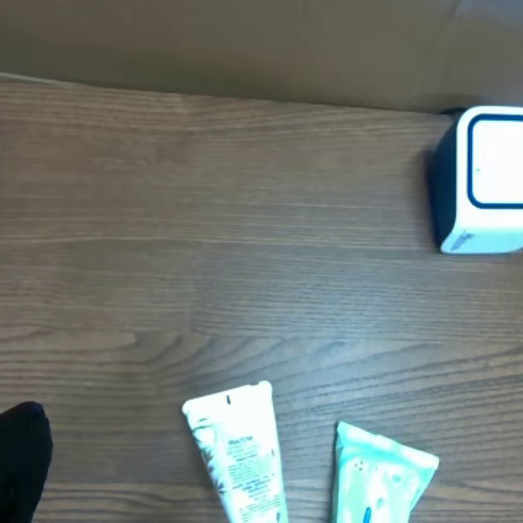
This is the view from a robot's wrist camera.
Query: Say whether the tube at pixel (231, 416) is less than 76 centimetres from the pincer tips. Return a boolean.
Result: True
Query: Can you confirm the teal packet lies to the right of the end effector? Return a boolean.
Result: True
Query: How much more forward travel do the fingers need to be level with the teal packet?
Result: Roughly 20 centimetres.
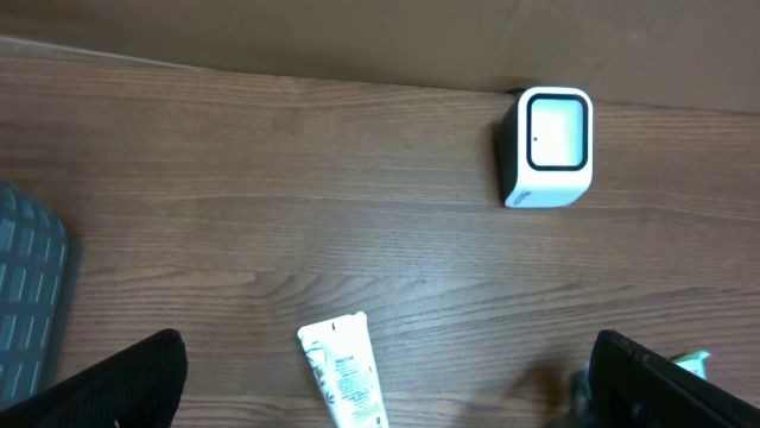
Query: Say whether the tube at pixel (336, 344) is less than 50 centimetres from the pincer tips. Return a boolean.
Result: True
